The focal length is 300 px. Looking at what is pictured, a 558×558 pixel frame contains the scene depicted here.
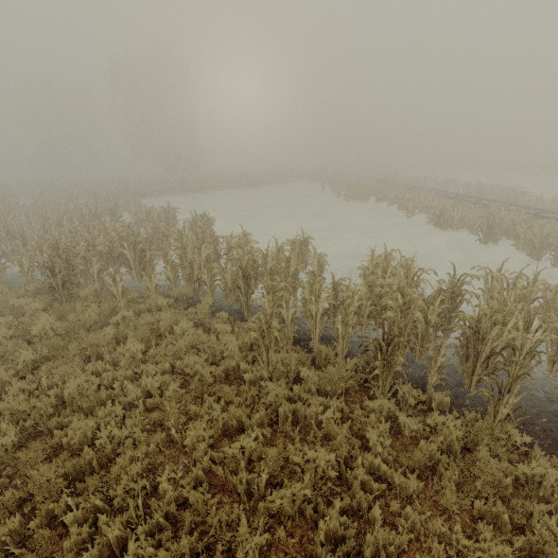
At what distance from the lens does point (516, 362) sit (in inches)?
235

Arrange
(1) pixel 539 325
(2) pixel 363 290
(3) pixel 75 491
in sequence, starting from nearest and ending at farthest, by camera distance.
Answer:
(3) pixel 75 491
(1) pixel 539 325
(2) pixel 363 290

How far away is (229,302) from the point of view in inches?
397

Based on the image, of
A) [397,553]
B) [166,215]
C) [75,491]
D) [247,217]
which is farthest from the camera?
[247,217]

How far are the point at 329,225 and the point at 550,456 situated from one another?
56.4 ft

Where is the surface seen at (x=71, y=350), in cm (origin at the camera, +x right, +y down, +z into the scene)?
(-468, 160, 691)

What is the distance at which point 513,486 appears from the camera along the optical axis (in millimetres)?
4412

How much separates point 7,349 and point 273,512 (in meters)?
7.57

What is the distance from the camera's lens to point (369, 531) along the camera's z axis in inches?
157

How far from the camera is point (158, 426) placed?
18.4 feet

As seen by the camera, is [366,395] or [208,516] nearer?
[208,516]

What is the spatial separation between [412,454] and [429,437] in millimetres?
711

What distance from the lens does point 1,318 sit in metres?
8.33

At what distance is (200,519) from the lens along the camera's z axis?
4.18m

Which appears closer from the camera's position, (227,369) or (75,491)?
(75,491)

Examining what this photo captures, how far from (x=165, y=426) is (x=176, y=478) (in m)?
1.29

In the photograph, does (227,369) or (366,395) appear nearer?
(366,395)

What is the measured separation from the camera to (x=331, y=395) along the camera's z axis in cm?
596

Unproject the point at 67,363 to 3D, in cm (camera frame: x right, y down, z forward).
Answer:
(-486, 194, 706)
